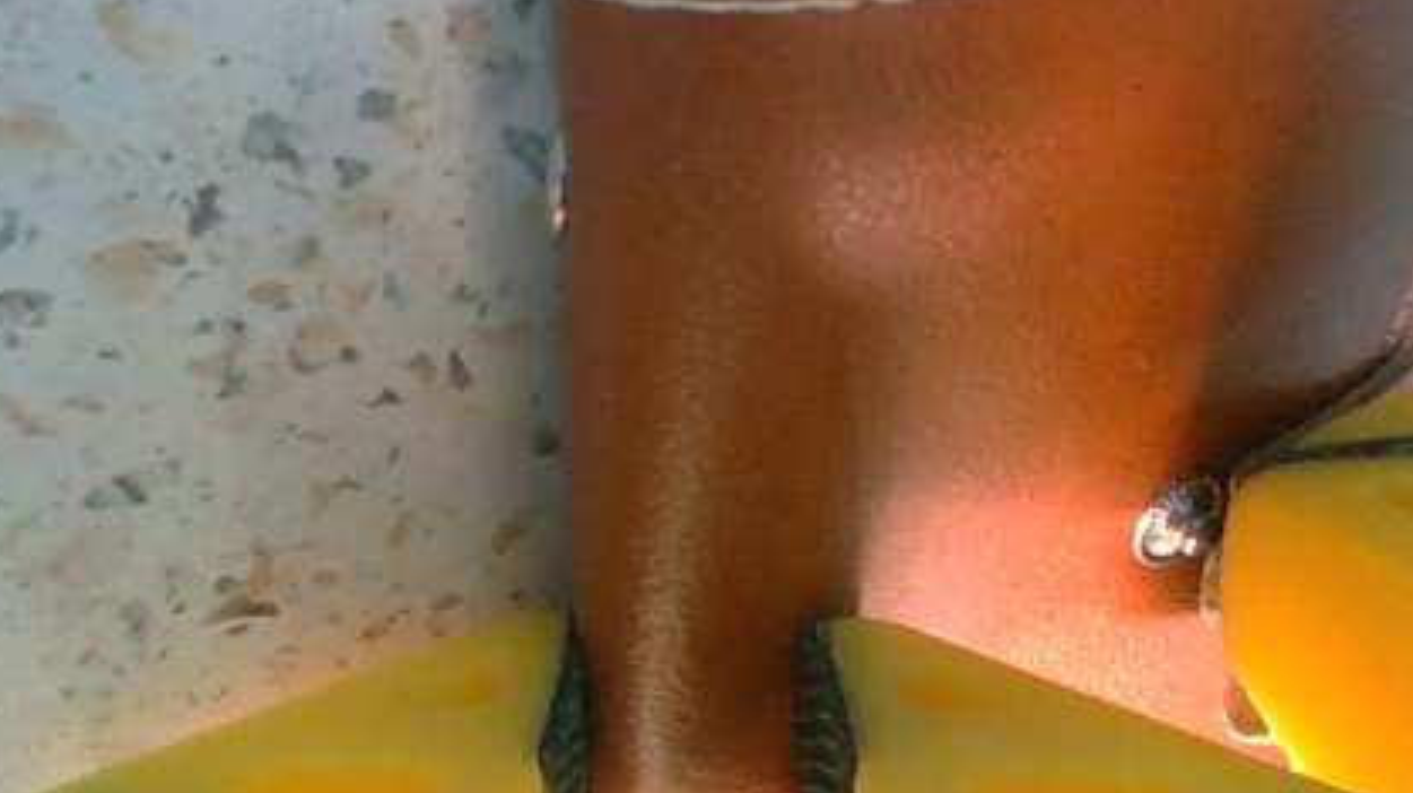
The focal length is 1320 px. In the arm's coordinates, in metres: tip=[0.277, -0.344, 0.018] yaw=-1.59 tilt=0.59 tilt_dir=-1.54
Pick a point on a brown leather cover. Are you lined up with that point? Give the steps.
Brown leather cover: at (987, 218)
Where the gripper would land: (698, 686)
Offset right in the picture ≈ 0.012 m
Offset up in the picture ≈ 0.037 m
Picture right, in the arm's axes = (cos(yaw), sin(yaw)) = (cos(-1.59), sin(-1.59)) = (-0.019, -1.000)
Picture up, in the arm's axes = (-sin(yaw), cos(yaw)) = (1.000, -0.019)
Move = offset right * picture right + offset up * picture up = 0.012 * (-0.019, -1.000) + 0.037 * (1.000, -0.019) = (0.037, -0.013) m
New position = tip + move = (0.277, -0.344) + (0.037, -0.013) = (0.314, -0.357) m
Distance to move = sqrt(0.037^2 + (-0.013)^2) = 0.039 m
Lined up (within 0.02 m)? 0.039 >= 0.02, so no
